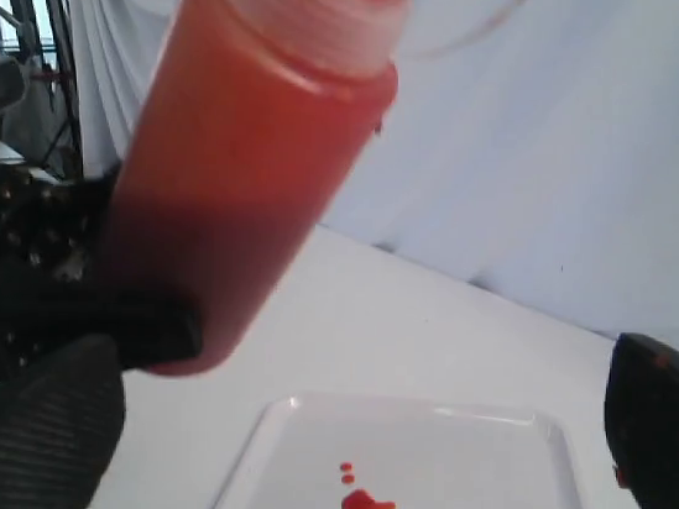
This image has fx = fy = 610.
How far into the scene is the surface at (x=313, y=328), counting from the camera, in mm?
716 mm
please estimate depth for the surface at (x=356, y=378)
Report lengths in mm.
613 mm
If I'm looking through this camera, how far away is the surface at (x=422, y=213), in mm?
857 mm
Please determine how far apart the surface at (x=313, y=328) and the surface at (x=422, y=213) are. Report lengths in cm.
25 cm
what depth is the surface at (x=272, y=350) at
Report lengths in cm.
67 cm
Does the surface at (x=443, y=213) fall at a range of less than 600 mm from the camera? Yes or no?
no
